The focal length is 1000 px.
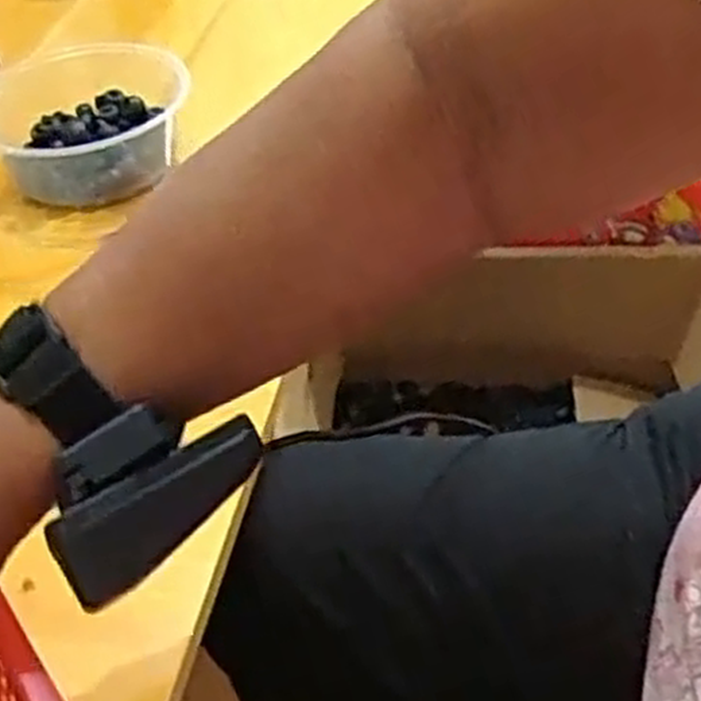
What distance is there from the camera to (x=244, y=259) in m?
0.306

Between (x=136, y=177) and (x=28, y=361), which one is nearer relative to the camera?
(x=28, y=361)

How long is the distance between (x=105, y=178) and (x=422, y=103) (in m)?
0.362

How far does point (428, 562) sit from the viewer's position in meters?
0.460

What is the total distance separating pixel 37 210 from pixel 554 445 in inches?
13.97

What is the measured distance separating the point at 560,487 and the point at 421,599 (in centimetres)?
8.2

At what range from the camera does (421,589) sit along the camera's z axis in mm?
460

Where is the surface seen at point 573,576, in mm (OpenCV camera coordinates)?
(100, 102, 461)

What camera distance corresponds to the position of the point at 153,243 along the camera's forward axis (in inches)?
11.53

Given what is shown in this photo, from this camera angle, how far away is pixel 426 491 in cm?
46.7

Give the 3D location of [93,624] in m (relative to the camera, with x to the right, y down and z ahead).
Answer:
(-0.116, 0.124, 0.442)

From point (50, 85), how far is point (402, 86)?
0.436m

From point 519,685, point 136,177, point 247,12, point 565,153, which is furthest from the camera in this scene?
point 247,12

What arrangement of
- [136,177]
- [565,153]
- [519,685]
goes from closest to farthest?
[565,153], [519,685], [136,177]

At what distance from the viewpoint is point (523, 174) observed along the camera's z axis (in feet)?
1.053

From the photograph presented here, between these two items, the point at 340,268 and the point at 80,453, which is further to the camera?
the point at 340,268

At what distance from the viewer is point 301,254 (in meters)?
0.313

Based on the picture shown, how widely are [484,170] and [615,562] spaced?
221 mm

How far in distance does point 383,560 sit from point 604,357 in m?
0.717

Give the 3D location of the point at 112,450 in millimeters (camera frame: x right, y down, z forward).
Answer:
(-70, 30, 289)

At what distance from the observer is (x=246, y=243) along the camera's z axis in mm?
303

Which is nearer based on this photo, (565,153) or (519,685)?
(565,153)

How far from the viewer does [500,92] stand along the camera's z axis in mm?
307
